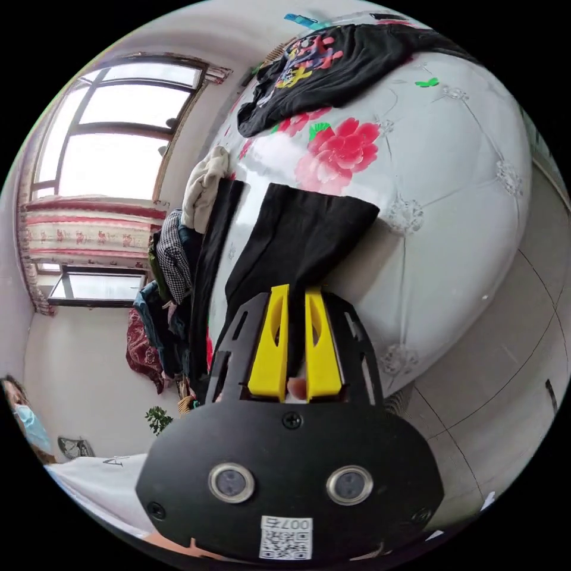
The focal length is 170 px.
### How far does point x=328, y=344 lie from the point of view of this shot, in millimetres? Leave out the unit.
77

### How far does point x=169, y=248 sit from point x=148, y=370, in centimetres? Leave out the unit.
188.6

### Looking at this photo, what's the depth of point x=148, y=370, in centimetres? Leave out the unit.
147.9

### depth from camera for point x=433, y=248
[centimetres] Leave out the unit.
9.6

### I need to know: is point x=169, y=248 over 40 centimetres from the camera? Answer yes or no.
Yes

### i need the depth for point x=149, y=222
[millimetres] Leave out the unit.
1397

